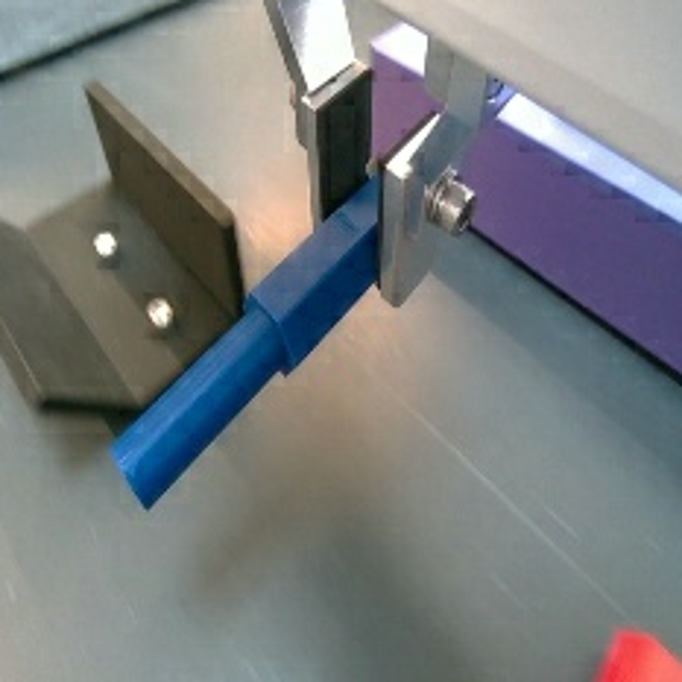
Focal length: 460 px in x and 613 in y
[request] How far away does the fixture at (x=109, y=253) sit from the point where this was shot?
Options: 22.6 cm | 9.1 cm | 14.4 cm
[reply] 22.6 cm
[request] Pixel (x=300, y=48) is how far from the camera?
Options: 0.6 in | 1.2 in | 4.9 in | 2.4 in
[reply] 4.9 in
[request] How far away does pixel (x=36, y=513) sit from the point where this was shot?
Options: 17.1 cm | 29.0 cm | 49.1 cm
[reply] 17.1 cm
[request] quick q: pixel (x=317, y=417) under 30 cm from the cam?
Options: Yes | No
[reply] Yes
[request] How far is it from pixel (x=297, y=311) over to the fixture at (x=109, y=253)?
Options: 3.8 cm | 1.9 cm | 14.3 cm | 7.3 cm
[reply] 14.3 cm
